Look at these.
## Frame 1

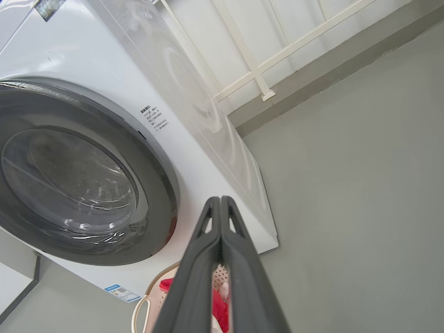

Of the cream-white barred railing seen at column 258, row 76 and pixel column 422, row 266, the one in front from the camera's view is pixel column 422, row 266.
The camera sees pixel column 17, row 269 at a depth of 128.8cm.
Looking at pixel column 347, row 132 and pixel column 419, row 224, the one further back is pixel column 347, row 132.
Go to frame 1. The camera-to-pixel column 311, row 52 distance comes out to 118.3cm.
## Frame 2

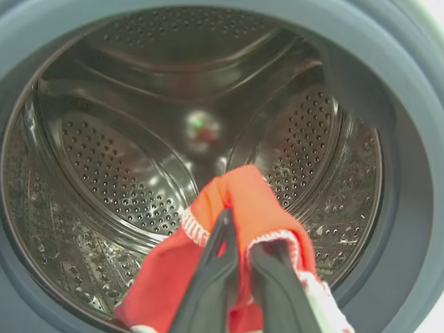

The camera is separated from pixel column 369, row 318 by 22.2cm.
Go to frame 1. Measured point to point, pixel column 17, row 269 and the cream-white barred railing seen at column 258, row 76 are 179.8cm apart.
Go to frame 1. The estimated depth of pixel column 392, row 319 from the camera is 38.3cm.
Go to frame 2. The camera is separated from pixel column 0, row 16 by 11.5cm.
